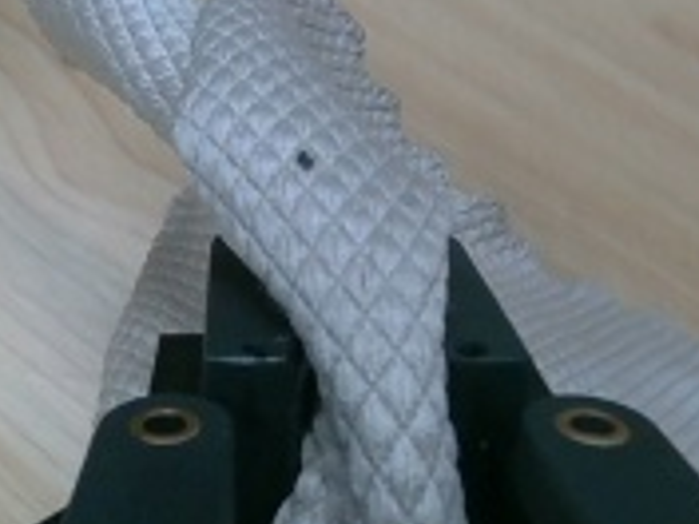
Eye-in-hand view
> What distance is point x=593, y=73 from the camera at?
21.3cm
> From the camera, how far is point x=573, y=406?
7.7cm
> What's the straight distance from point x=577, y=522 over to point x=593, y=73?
16.8cm
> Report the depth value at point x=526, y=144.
19.9cm
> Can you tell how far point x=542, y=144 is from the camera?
20.0cm
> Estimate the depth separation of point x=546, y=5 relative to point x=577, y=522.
16.1cm
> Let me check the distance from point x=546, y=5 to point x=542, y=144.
4.6cm
